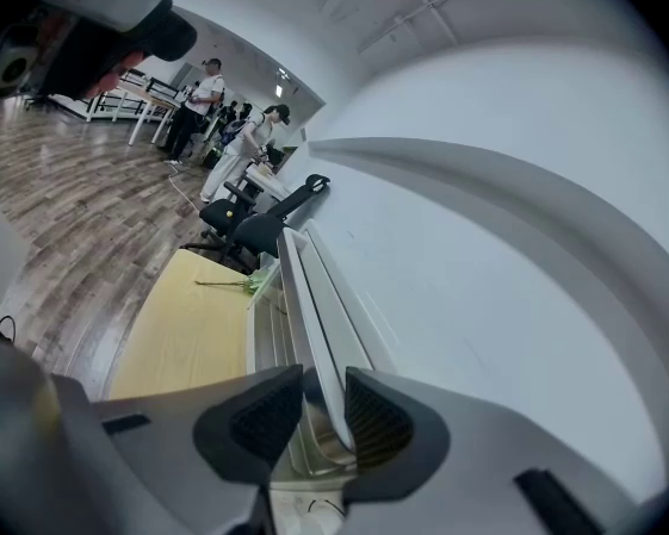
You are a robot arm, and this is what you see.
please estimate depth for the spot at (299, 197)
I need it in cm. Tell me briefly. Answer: Roughly 137.3cm from the viewpoint.
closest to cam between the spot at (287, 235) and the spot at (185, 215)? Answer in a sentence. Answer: It's the spot at (287, 235).
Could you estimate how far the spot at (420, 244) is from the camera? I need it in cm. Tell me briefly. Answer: 64.3cm from the camera.
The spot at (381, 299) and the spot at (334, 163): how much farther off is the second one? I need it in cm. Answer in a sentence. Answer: My estimate is 102.8cm.
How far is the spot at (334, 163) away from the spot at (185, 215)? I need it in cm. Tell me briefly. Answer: Just about 168.1cm.
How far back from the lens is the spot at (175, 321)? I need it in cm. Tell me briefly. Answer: Looks like 25.7cm.
